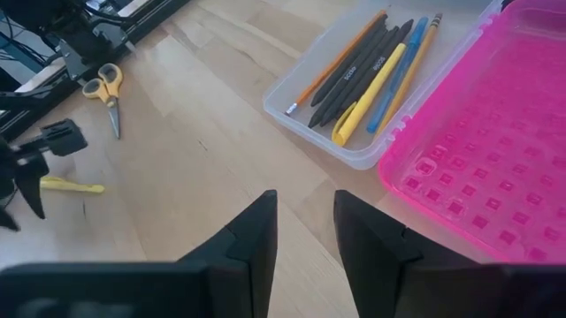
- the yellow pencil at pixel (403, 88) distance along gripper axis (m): 0.185
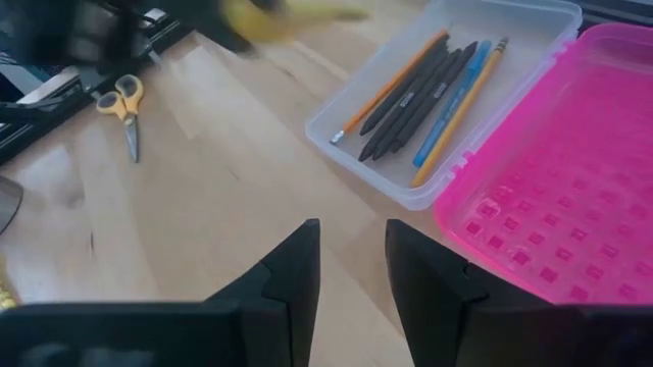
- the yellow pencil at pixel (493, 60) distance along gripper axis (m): 0.229
